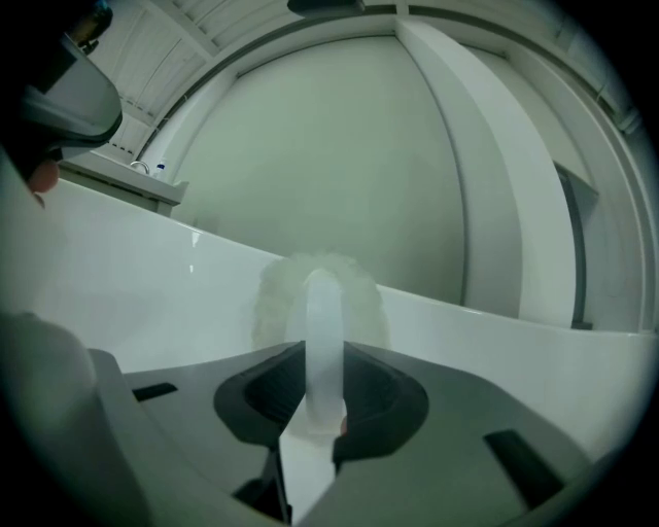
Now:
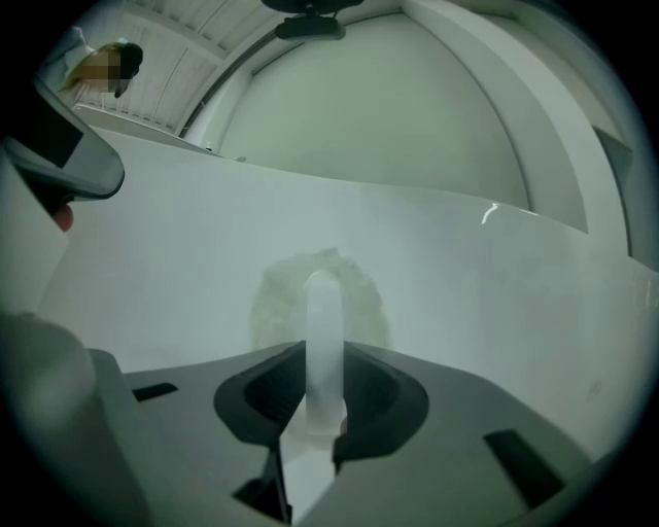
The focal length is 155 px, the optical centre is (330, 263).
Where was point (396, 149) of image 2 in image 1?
[334, 185]
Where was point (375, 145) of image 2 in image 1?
[314, 178]
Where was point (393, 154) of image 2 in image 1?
[329, 191]
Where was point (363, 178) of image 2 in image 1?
[297, 213]
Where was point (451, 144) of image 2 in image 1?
[392, 183]
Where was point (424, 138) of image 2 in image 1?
[365, 174]
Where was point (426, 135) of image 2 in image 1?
[368, 171]
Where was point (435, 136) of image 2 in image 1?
[377, 172]
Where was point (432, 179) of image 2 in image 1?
[362, 221]
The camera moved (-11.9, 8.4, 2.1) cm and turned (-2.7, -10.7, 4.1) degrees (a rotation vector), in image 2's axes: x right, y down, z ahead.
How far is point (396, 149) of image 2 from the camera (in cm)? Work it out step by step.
In image 1: (334, 185)
Lens distortion: too large to triangulate
Depth ≈ 35.9 cm
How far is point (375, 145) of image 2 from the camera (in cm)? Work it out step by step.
In image 1: (314, 178)
Lens distortion: too large to triangulate
Depth ≈ 38.6 cm
